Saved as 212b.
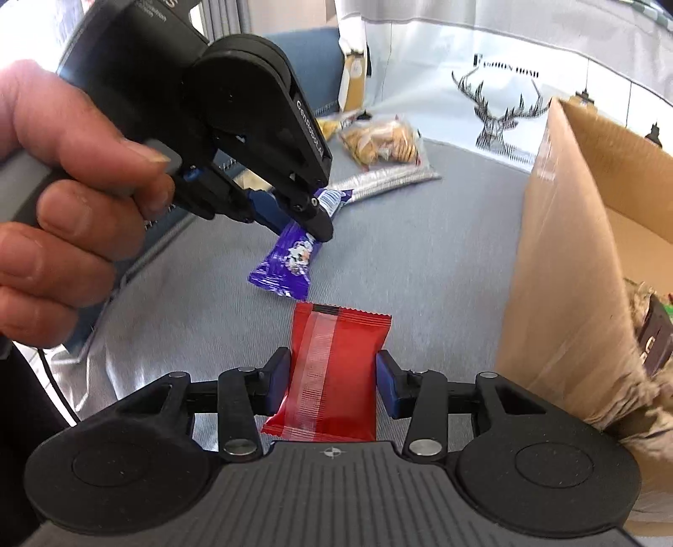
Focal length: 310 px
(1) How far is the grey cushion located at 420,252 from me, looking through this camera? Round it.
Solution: Somewhere near 10 in.
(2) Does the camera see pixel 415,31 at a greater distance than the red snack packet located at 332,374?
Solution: Yes.
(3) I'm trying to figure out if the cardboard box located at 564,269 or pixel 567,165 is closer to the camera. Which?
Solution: Pretty sure it's the cardboard box located at 564,269.
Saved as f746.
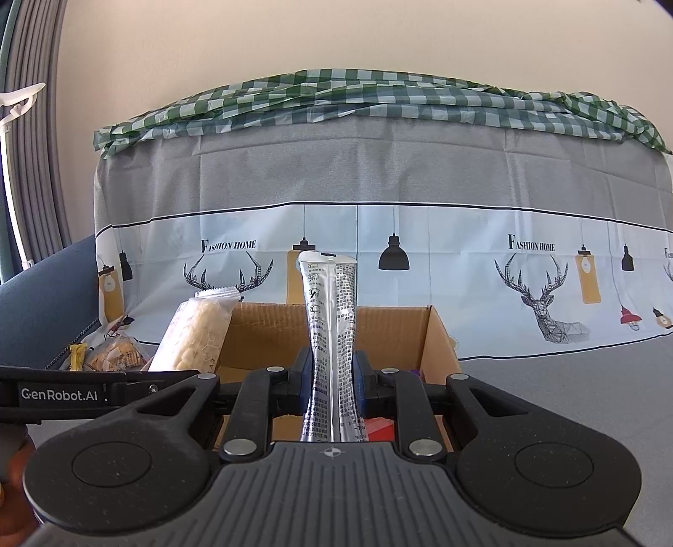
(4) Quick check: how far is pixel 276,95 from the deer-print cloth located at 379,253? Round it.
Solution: approx 14 in
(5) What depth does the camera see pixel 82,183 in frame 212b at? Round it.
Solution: 3 in.
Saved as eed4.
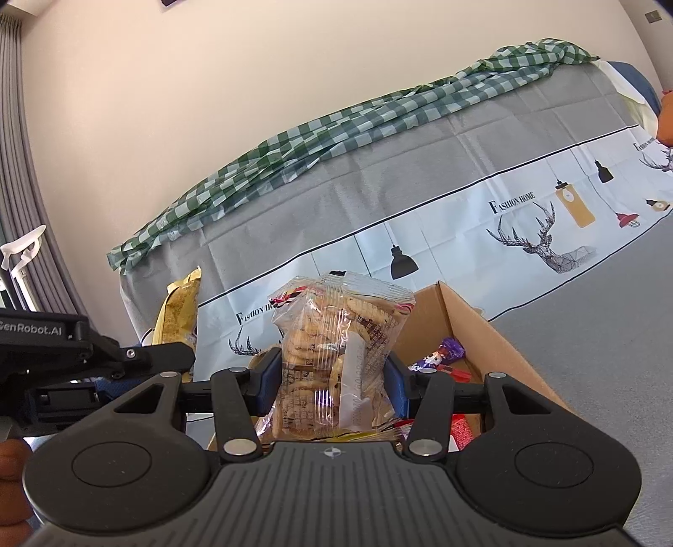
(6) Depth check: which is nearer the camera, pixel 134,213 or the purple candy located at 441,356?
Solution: Should be the purple candy located at 441,356.
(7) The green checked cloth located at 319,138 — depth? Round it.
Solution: 26 in or so.
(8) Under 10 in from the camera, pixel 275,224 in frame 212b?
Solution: Yes.
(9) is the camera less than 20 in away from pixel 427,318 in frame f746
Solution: Yes.
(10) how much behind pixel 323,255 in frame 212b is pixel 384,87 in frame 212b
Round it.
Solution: Close to 9 in.
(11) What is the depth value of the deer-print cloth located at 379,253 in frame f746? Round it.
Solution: 23 in from the camera.
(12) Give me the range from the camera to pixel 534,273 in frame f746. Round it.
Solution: It's about 21 in away.
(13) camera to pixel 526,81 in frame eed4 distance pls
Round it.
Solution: I'd estimate 23 in.
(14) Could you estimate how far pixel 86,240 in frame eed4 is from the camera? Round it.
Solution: Looks like 34 in.
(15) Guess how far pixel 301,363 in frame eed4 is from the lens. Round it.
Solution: Depth: 5 in.
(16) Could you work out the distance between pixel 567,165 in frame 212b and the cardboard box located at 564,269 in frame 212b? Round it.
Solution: They're about 3 in apart.
